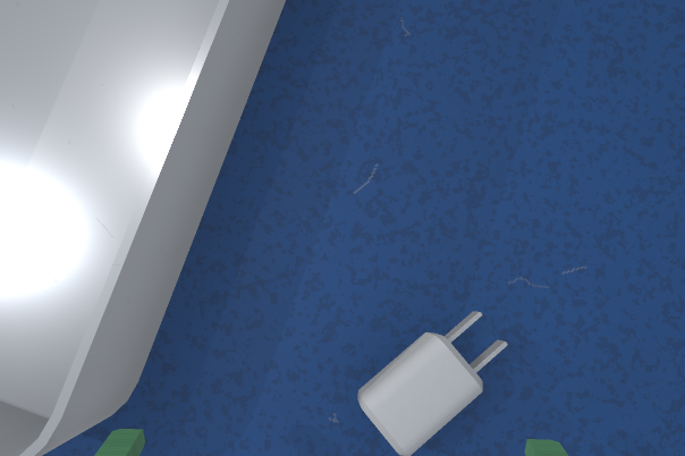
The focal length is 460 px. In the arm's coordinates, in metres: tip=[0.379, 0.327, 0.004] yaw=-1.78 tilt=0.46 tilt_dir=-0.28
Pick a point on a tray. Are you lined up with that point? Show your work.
Tray: pixel (76, 183)
Spot straight below the gripper: (328, 397)
Gap right in the picture ≈ -0.093 m
Gap up in the picture ≈ 0.075 m
Picture right, in the arm's axes = (cos(yaw), sin(yaw)) = (cos(-1.78), sin(-1.78)) = (-0.208, -0.978)
Picture up, in the arm's axes = (-sin(yaw), cos(yaw)) = (0.978, -0.208)
Move = gap right × picture right + gap up × picture up = -0.093 × (-0.208, -0.978) + 0.075 × (0.978, -0.208) = (0.093, 0.075) m
Target = tip + move = (0.379, 0.327) + (0.093, 0.075) = (0.472, 0.402) m
Distance to move = √(0.093² + 0.075²) = 0.119 m
Lined up (within 0.02 m)? 0.119 ≥ 0.02, so no
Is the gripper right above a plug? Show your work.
Plug: pixel (424, 388)
Spot straight below the gripper: (328, 397)
Gap right in the picture ≈ 0.030 m
Gap up in the picture ≈ 0.008 m
Picture right, in the arm's axes = (cos(yaw), sin(yaw)) = (cos(-1.78), sin(-1.78)) = (-0.208, -0.978)
Picture up, in the arm's axes = (-sin(yaw), cos(yaw)) = (0.978, -0.208)
Move = gap right × picture right + gap up × picture up = 0.030 × (-0.208, -0.978) + 0.008 × (0.978, -0.208) = (0.002, -0.031) m
Target = tip + move = (0.379, 0.327) + (0.002, -0.031) = (0.381, 0.296) m
Distance to move = √(0.002² + (-0.031)²) = 0.031 m
Lined up (within 0.02 m)? 0.031 ≥ 0.02, so no
